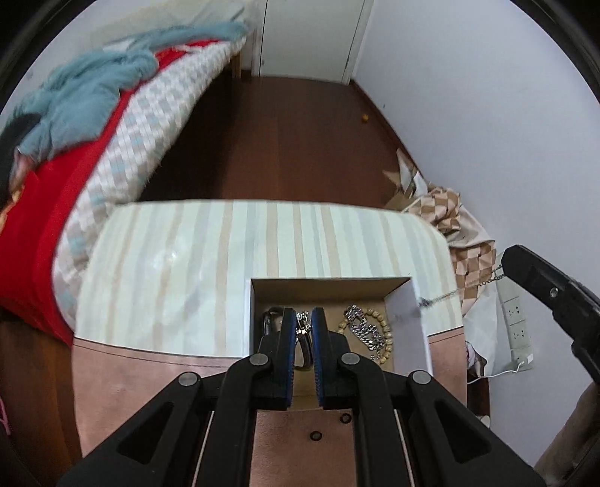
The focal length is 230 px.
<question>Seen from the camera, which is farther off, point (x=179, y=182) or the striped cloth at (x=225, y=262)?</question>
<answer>That's point (x=179, y=182).</answer>
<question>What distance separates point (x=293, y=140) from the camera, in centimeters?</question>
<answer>114.2 centimeters from the camera.</answer>
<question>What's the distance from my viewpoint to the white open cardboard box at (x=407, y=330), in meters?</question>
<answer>0.235 meters, roughly.</answer>
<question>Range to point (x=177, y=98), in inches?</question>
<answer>19.1 inches, roughly.</answer>
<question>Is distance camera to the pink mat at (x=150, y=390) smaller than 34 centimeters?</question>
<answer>yes</answer>
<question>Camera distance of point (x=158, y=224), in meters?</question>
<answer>About 0.295 meters.</answer>
